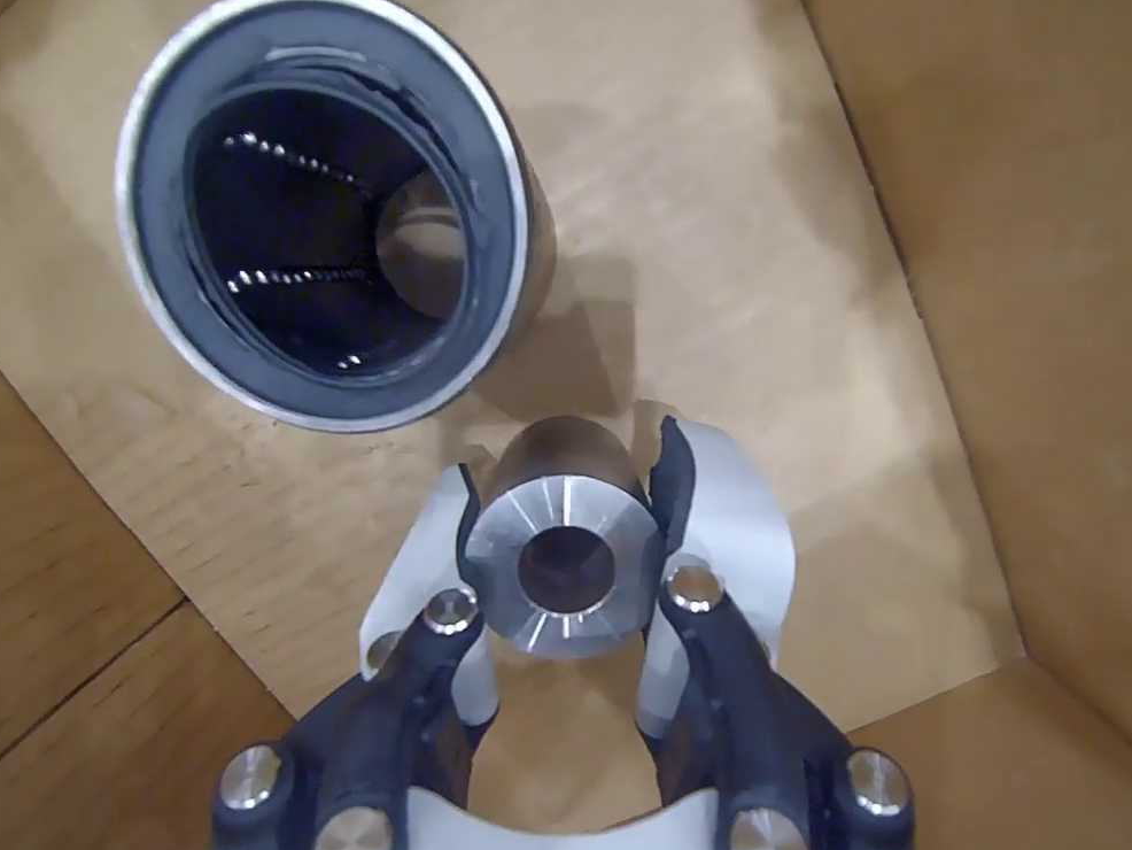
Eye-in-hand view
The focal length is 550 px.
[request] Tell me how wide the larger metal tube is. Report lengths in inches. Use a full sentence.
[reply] A gripper closing on the larger metal tube needs an opening of about 2.0 in.
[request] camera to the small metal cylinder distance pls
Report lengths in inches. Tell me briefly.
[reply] The depth at the small metal cylinder is 4.0 in.
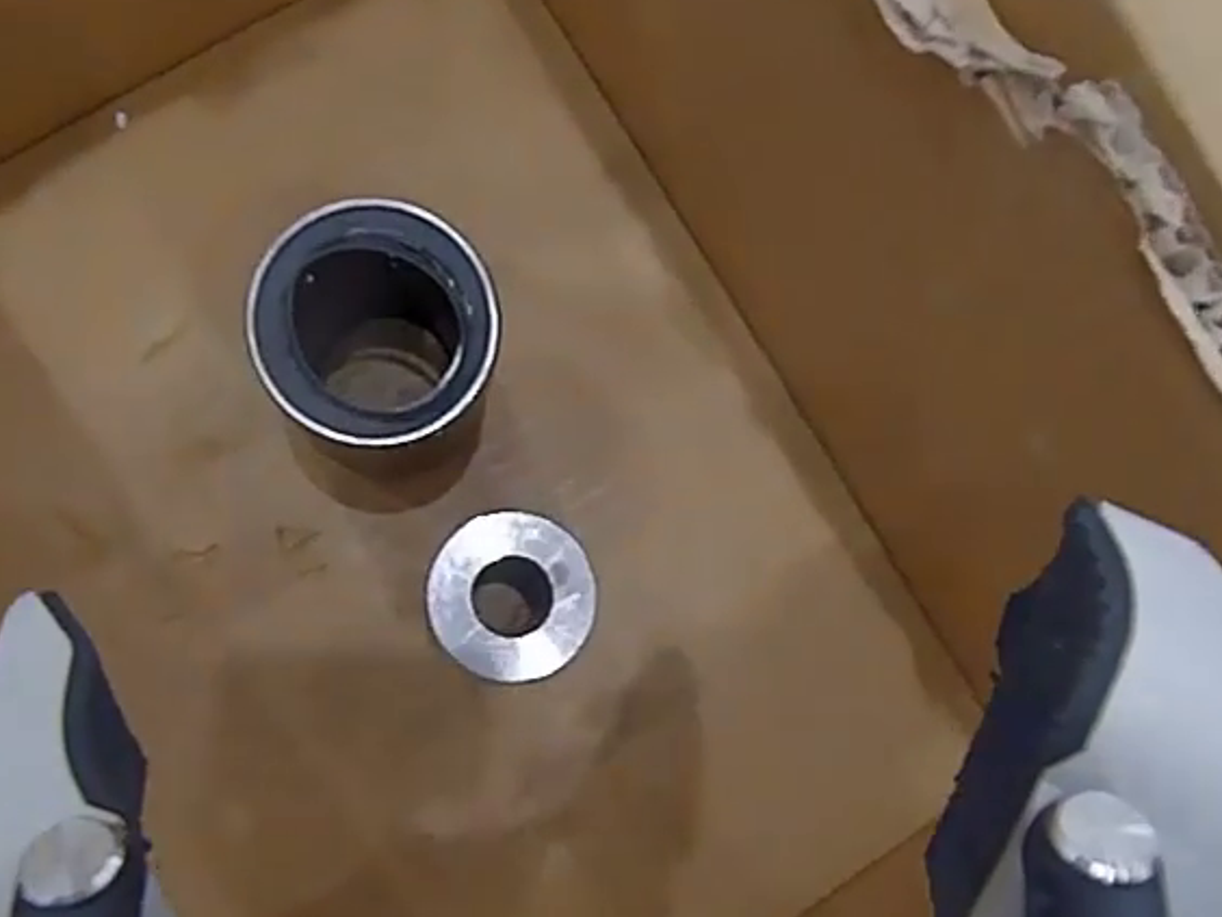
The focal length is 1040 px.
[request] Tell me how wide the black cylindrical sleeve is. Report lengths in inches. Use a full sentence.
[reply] A gripper closing on the black cylindrical sleeve needs an opening of about 2.0 in.
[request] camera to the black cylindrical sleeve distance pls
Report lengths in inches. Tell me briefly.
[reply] The depth at the black cylindrical sleeve is 9.4 in.
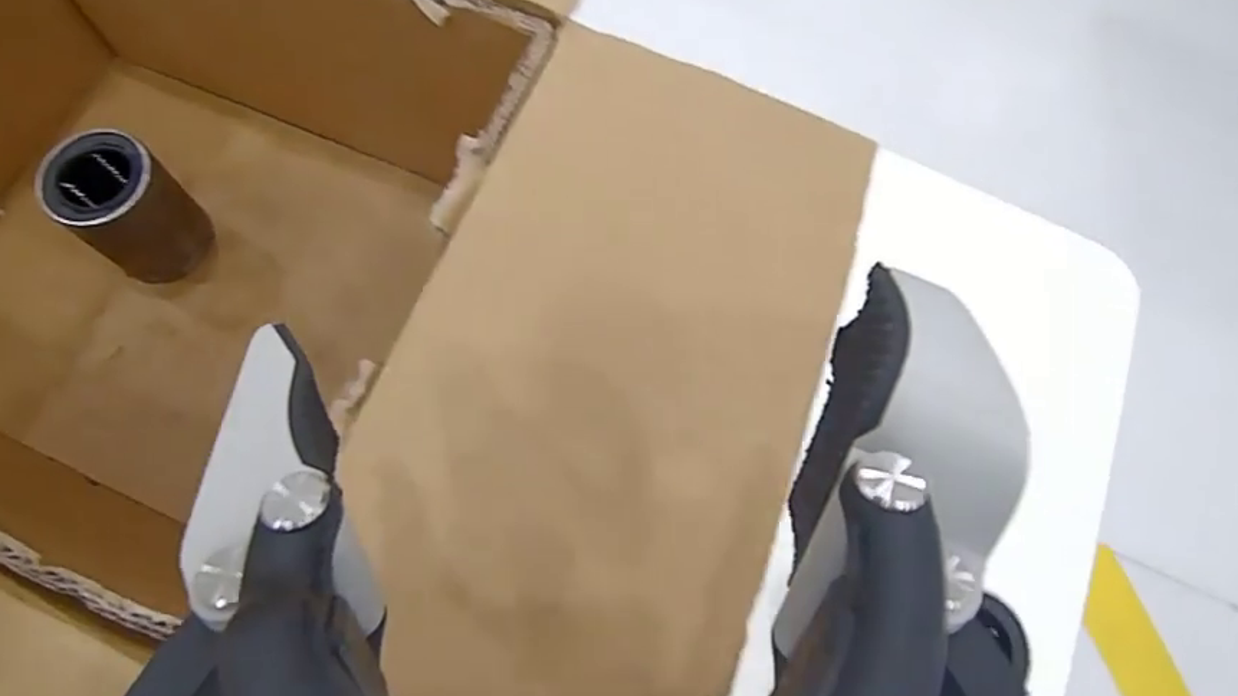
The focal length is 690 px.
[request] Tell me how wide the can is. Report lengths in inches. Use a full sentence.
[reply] A gripper closing on the can needs an opening of about 1.9 in.
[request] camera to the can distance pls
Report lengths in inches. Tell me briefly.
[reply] The depth at the can is 11.9 in.
